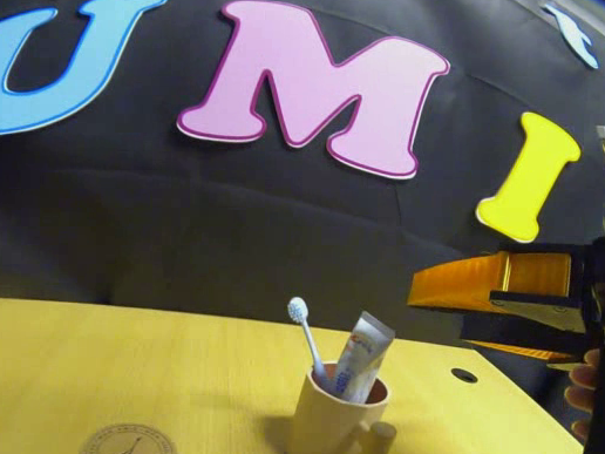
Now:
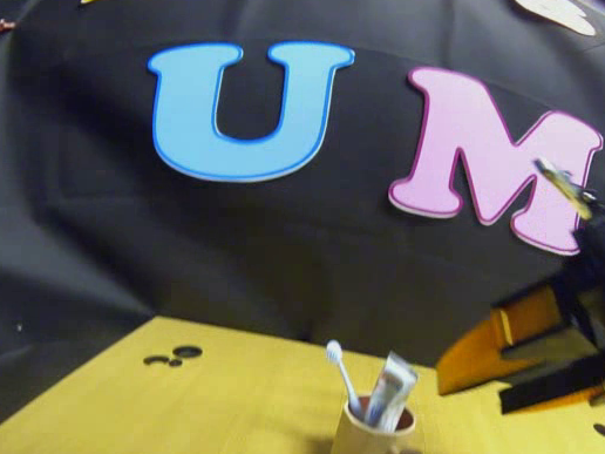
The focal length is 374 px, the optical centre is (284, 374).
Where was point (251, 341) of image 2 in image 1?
[45, 310]
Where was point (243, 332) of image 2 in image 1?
[39, 301]
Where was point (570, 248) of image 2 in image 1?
[402, 171]
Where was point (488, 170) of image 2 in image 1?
[300, 91]
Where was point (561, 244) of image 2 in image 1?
[389, 166]
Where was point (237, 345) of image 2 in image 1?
[29, 315]
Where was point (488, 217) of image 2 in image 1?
[298, 139]
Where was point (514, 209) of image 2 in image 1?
[331, 130]
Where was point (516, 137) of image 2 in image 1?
[339, 59]
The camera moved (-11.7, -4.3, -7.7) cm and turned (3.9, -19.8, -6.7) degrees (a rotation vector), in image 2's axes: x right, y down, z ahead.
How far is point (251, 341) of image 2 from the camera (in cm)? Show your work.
Match in image 1: (45, 310)
Lens distortion: too large to triangulate
Depth by eye ≈ 70.3 cm
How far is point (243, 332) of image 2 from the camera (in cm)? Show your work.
Match in image 1: (39, 301)
Lens distortion: too large to triangulate
Depth by eye ≈ 73.8 cm
